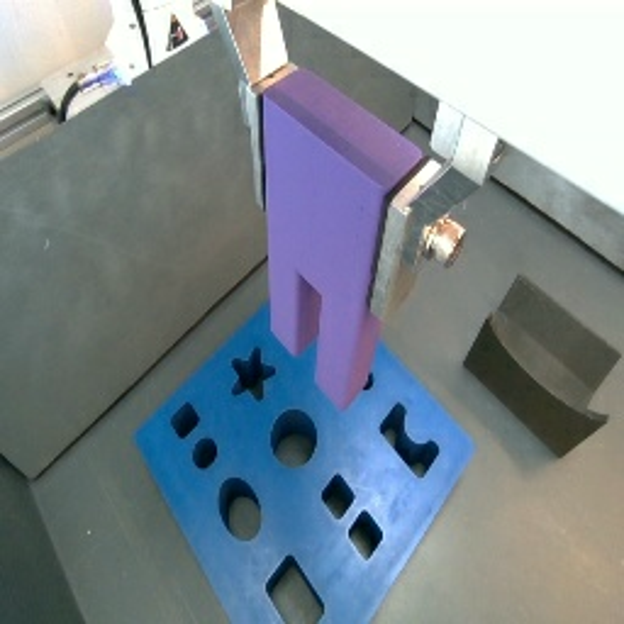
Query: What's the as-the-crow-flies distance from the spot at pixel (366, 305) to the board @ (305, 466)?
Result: About 226 millimeters
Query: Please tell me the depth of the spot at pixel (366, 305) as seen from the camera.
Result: About 140 millimeters
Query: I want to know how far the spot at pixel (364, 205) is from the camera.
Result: About 115 millimeters
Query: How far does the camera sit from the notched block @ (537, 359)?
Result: About 434 millimeters
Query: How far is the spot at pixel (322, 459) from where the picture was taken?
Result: About 342 millimeters
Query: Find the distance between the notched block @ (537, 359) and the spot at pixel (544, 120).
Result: About 436 millimeters
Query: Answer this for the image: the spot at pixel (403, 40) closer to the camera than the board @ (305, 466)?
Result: Yes
